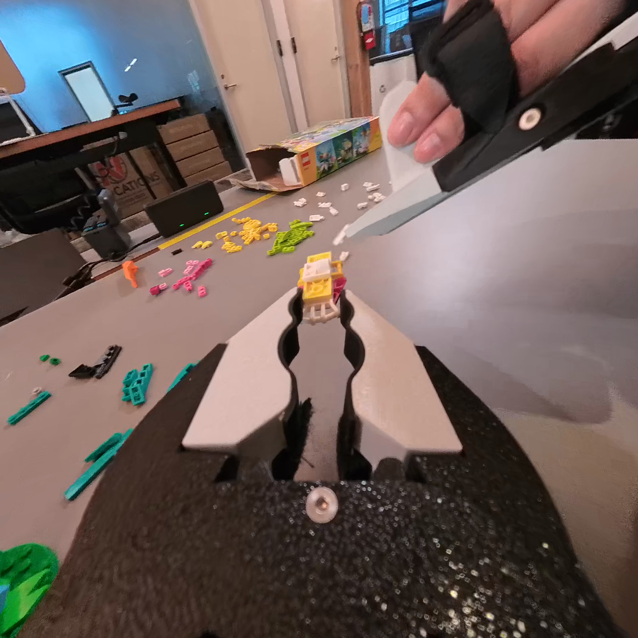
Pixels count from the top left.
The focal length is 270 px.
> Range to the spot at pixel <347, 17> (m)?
2.686 m.
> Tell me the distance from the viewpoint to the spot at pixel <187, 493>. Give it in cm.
About 5.4 cm from the camera.
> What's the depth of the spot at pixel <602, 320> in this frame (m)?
Estimated at 0.186 m.
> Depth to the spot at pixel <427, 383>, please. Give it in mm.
80 mm, roughly.
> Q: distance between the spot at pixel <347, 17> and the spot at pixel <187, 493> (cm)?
Approximately 404.8 cm.
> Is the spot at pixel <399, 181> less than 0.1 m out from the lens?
no
